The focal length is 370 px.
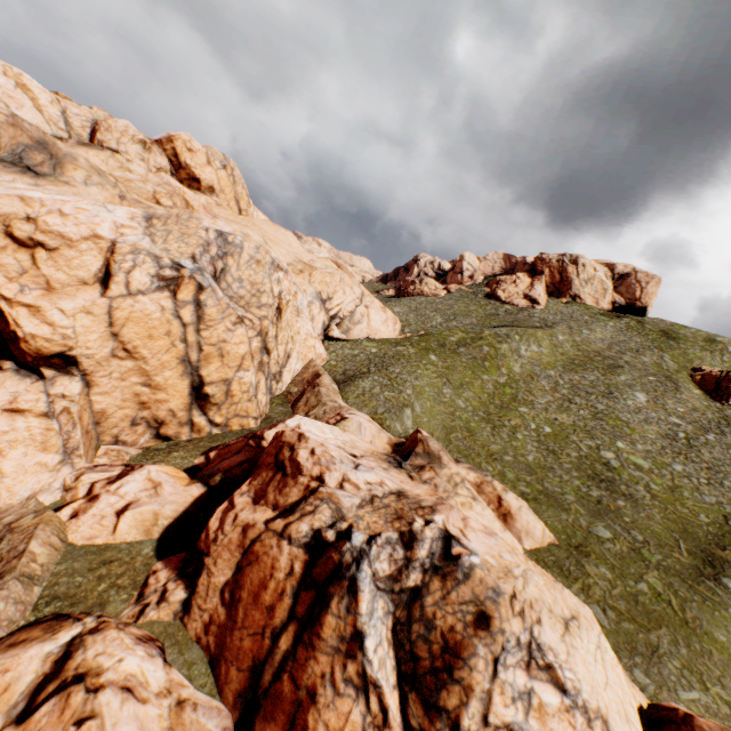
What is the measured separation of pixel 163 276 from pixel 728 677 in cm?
3497

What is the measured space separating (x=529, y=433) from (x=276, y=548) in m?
31.1

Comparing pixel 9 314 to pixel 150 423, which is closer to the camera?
pixel 9 314

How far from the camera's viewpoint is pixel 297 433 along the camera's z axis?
60.3 feet

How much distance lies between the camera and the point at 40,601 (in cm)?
1371

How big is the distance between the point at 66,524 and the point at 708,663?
30.4m

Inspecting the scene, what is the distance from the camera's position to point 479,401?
40594 millimetres

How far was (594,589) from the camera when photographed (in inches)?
786

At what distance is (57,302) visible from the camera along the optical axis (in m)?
19.3

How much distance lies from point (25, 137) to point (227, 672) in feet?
119

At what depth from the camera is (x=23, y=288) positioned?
18.7 meters

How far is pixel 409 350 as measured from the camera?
4447 centimetres

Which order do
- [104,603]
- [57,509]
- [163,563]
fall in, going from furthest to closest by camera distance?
[57,509]
[163,563]
[104,603]

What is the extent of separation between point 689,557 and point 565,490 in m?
7.94

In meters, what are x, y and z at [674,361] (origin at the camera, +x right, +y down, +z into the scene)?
(52.15, -0.67, 61.69)

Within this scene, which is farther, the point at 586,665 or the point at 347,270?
the point at 347,270

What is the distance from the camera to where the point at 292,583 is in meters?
13.0

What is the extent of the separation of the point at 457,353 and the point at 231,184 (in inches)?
1458

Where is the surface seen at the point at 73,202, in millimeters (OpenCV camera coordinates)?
(-15981, -8913, 20016)

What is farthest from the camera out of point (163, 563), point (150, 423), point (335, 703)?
point (150, 423)

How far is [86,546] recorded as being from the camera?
16438 mm

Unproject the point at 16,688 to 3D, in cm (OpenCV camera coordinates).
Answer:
(-993, 918, 1040)
